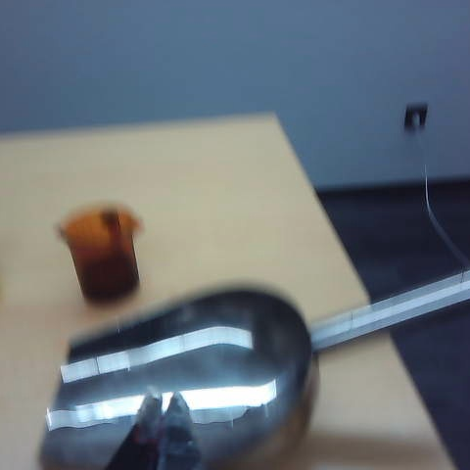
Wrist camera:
Lateral offset, tool tip to the metal scoop at pixel x=202, y=383? right by 0.3 centimetres
Along the approach direction, how far must the gripper still advance to reach the metal scoop at pixel x=202, y=383? 12.4 centimetres
